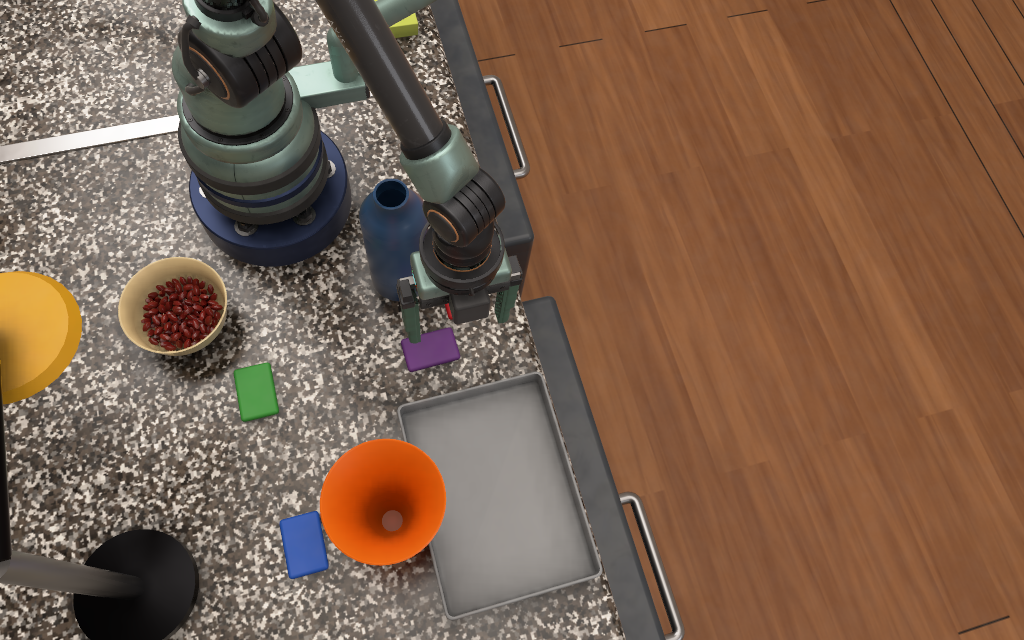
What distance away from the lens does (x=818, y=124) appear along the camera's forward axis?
223.0cm

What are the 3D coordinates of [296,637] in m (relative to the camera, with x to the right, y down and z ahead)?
(-0.209, 0.307, 0.777)

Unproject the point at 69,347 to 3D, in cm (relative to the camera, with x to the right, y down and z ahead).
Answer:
(-34.1, 2.1, 61.9)

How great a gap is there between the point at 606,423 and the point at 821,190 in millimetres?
894

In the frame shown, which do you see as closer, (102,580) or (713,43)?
(102,580)

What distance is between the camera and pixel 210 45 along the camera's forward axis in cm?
62.1

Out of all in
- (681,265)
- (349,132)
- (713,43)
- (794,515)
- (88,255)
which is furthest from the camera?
(713,43)

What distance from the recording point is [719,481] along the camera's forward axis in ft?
6.01

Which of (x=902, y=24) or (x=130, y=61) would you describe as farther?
(x=902, y=24)

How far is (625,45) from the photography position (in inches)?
89.82

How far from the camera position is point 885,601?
1759mm

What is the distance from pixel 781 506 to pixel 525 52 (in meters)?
1.37

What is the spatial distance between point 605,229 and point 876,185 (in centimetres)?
76.6

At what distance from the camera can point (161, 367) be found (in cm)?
86.6

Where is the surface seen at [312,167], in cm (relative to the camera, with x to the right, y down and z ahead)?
(-21.0, -16.0, 84.3)

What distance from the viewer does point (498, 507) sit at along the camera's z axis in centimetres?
83.5

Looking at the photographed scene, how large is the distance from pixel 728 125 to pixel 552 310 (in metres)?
1.41

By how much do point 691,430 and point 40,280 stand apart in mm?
1497

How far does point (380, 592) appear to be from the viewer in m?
0.80

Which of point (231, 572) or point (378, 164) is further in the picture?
point (378, 164)

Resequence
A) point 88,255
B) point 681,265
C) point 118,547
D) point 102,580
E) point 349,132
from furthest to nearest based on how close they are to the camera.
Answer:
point 681,265 → point 349,132 → point 88,255 → point 118,547 → point 102,580

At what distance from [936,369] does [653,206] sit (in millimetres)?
804

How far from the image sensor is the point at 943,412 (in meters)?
1.94
